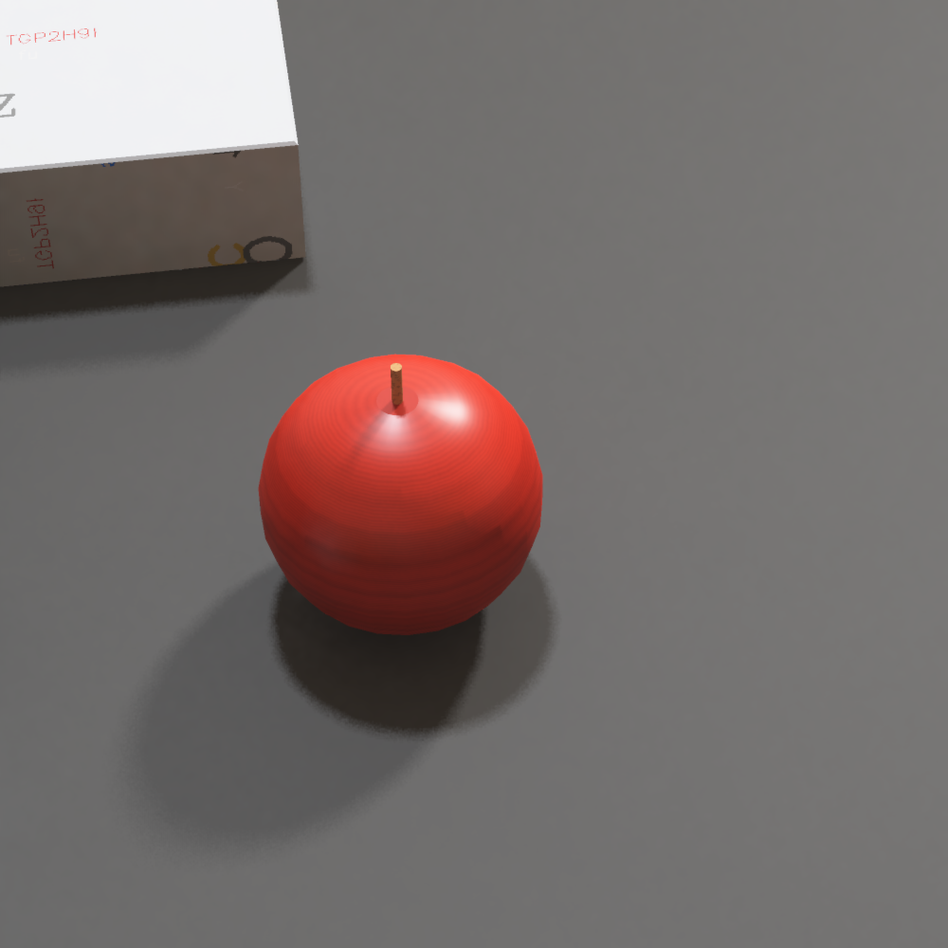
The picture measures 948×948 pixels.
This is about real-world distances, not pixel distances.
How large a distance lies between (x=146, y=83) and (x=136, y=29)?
0.024 meters

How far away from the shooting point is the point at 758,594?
64.9 centimetres

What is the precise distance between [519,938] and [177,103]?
0.249 metres

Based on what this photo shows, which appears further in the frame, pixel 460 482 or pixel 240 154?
pixel 240 154

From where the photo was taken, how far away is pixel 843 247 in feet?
2.407

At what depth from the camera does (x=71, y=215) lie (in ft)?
2.332

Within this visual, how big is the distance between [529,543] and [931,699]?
0.097 metres

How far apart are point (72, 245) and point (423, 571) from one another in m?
0.167

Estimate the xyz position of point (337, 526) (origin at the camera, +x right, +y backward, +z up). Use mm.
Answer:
(-29, -603, -11)

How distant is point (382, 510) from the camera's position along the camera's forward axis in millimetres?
600

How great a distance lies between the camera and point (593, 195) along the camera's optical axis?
749 mm

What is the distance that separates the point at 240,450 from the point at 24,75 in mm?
122

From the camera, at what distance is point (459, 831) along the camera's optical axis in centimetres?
60.2

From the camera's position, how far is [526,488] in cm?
61.6

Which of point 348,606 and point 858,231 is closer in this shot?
point 348,606

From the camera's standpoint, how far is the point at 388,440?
60.3 centimetres

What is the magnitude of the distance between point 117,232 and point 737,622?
0.195 metres

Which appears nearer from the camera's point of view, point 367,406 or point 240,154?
point 367,406

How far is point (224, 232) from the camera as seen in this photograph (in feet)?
2.368

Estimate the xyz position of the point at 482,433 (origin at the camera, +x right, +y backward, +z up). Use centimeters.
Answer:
(0.2, -61.0, 0.9)

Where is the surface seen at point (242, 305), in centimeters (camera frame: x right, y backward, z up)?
(-6.0, -72.0, 4.4)
